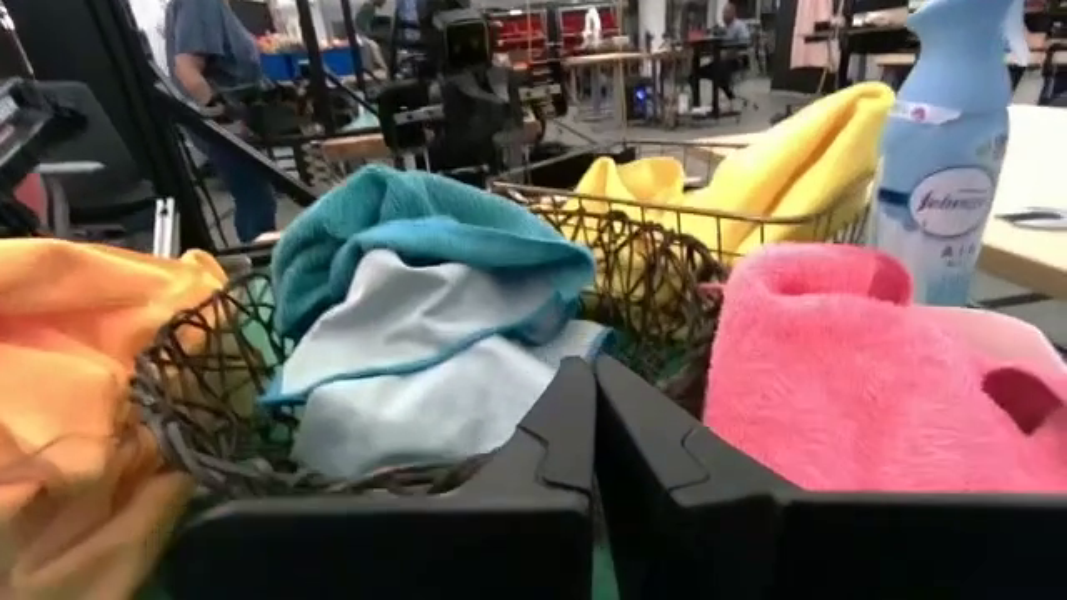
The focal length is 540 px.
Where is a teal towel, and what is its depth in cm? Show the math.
Location: (412, 214)
Opposite edges: (273, 259), (550, 228)
Apparent span = √((550 − 273)² + (259 − 228)²) = 279 px
Real span ≈ 17.6 cm
Depth = focal length × real span ÷ apparent span = 540 × 17.6 ÷ 279 = 34.1 cm
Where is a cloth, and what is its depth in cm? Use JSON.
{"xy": [861, 397], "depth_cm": 19.9}
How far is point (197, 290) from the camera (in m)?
0.34
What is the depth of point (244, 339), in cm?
35.0
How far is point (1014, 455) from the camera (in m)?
0.19
